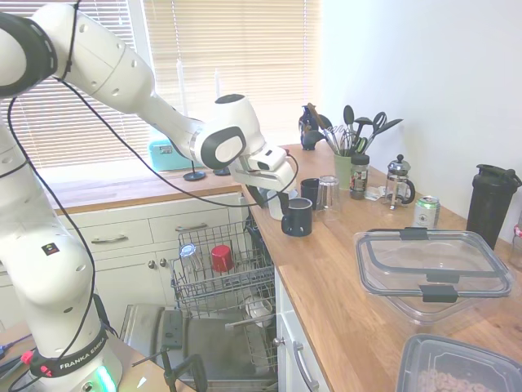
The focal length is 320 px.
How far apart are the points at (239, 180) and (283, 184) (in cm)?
16.3
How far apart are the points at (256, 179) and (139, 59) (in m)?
0.396
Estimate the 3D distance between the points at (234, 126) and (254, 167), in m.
0.117
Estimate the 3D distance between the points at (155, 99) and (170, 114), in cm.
5.1
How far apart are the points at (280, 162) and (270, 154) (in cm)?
3.2
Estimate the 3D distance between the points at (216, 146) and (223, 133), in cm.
3.2
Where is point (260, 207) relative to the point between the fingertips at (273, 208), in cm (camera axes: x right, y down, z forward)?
-3.7, -0.4, 1.6
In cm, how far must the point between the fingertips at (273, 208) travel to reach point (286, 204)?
5.5
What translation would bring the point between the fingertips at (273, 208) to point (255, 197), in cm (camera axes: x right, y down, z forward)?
-5.1, -3.3, -0.5
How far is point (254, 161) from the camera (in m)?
0.758
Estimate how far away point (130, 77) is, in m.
0.532
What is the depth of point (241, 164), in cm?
78.2
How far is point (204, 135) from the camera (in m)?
0.676
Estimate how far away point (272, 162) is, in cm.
74.3
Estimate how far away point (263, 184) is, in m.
0.831
